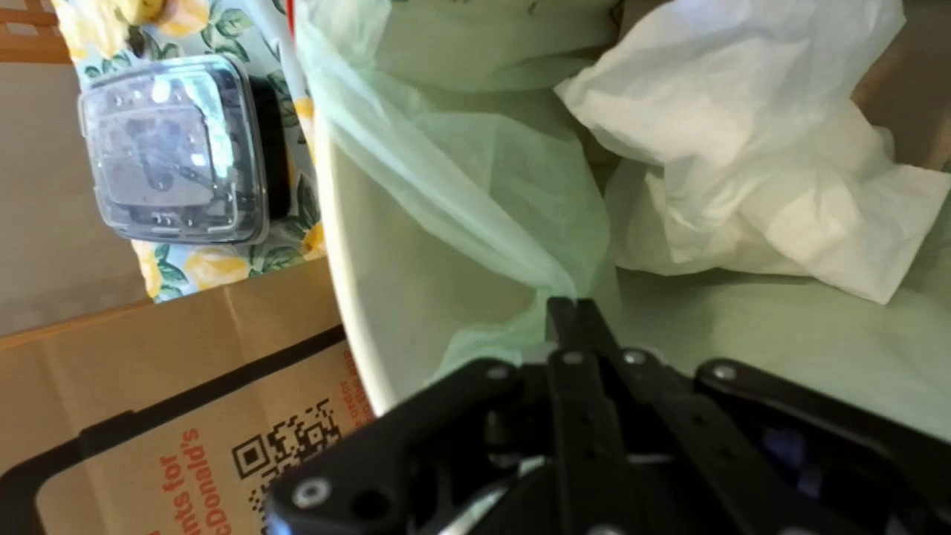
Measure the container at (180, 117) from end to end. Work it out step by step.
Real size ~ 14.9 cm
Edge pixels: (172, 59), (196, 243)
Size in the image = sqrt((196 - 172)**2 + (243 - 59)**2) = 186 px
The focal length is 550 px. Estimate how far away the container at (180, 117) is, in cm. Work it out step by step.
Distance from the camera = focal length * real size / size in the image = 550 * 14.9 / 186 = 44.1 cm
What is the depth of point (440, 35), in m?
0.172
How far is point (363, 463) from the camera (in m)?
0.092
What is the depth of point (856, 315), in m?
0.204
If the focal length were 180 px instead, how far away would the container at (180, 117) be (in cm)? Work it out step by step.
Distance from the camera = focal length * real size / size in the image = 180 * 14.9 / 186 = 14.4 cm
